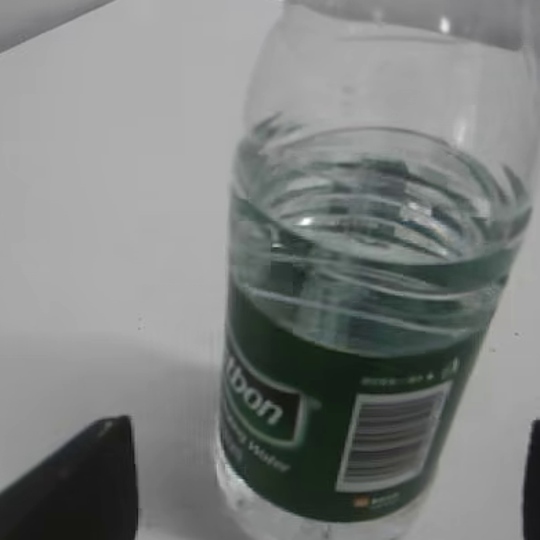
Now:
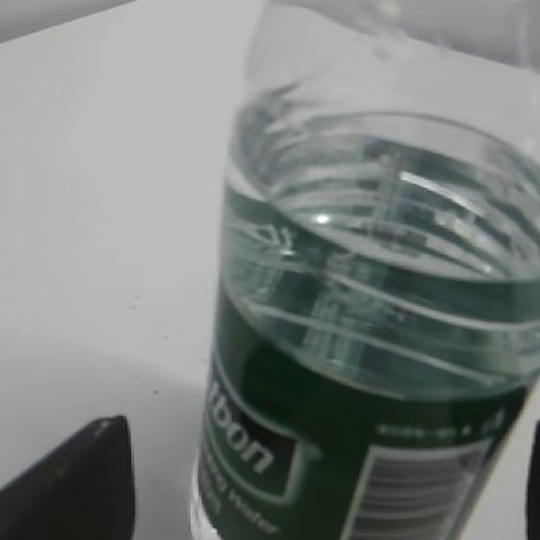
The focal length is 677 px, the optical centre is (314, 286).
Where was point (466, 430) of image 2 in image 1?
[430, 376]
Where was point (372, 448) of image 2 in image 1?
[359, 396]
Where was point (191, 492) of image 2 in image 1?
[215, 449]
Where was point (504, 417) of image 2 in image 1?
[459, 364]
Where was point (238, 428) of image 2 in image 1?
[252, 391]
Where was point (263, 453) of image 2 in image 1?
[274, 409]
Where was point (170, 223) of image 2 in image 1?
[166, 219]
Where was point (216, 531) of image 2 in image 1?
[240, 476]
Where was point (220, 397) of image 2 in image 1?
[236, 368]
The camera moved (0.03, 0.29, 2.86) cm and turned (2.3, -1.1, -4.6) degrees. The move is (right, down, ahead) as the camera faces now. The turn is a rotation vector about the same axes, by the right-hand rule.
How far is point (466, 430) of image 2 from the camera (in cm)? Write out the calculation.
In image 1: (430, 376)
Lens distortion: small
With the camera's turn undone = (430, 376) rotated by (-2.3, 1.1, 4.6) degrees = (435, 414)
Disparity in x = 435 - 466 = -31 px
Pixels from centre = 435 - 314 = 121 px
Depth = (focal length · move right - pixels from centre · move ahead) / disparity = (677 · 0.03 - 121 · 2.86) / (-31) = (20.31 - 346.06) / (-31) = -325.75 / (-31) = 10.5 cm
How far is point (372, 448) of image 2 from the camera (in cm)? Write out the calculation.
In image 1: (359, 396)
Lens distortion: small
With the camera's turn undone = (359, 396) rotated by (-2.3, 1.1, 4.6) degrees = (362, 428)
Disparity in y = 428 - 448 = -20 px
Pixels from centre = 428 - 286 = 142 px
Depth = (focal length · move down - pixels from centre · move ahead) / disparity = (677 · 0.29 - 142 · 2.86) / (-20) = (196.33 - 406.12) / (-20) = -209.79 / (-20) = 10.5 cm
